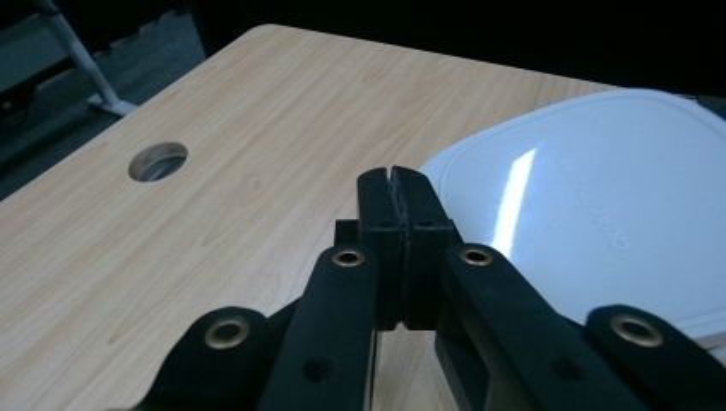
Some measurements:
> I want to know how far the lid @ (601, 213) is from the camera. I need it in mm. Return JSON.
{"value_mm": 95}
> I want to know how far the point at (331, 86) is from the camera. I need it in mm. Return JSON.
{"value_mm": 372}
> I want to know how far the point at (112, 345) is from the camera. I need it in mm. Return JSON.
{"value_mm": 213}
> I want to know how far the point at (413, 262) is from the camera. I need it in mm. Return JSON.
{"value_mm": 82}
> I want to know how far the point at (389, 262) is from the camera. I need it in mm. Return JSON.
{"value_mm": 84}
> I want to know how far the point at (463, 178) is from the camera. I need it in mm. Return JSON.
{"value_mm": 112}
